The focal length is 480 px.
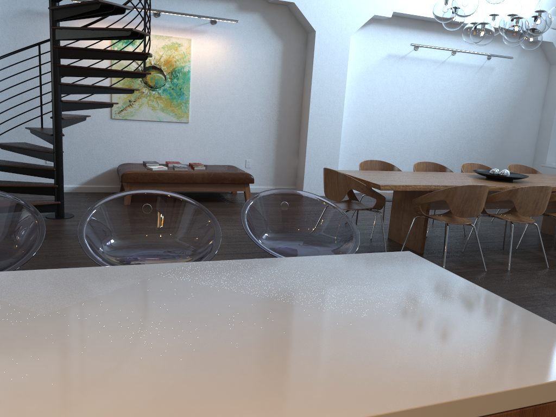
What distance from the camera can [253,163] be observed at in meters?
7.72

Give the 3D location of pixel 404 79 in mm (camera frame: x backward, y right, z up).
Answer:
(-8352, 2199, 2237)

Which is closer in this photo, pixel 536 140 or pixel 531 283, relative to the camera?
pixel 531 283

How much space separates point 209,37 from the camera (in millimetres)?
7058

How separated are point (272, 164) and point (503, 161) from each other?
191 inches

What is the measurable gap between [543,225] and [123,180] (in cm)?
553

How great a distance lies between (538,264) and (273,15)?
504 cm

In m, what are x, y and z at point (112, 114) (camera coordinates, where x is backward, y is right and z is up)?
(-6.82, -2.34, 1.33)

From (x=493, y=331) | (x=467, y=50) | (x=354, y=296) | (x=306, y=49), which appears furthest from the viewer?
(x=467, y=50)

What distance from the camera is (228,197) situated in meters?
7.23

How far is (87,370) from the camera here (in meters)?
0.95

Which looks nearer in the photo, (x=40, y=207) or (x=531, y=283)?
(x=531, y=283)

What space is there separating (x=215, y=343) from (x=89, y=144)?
250 inches

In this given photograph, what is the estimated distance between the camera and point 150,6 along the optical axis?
206 inches

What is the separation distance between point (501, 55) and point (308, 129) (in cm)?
425

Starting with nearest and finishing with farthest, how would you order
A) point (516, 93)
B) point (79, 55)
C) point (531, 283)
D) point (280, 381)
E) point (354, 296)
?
point (280, 381)
point (354, 296)
point (531, 283)
point (79, 55)
point (516, 93)

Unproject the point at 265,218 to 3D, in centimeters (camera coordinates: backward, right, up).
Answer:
(-221, -6, -4)

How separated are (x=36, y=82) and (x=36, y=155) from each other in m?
1.51

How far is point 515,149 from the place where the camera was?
9.57 metres

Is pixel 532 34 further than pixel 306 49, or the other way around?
pixel 306 49

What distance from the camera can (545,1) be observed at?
9.04 metres

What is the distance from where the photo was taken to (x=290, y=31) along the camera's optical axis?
24.5ft

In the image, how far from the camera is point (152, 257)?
1.89 m
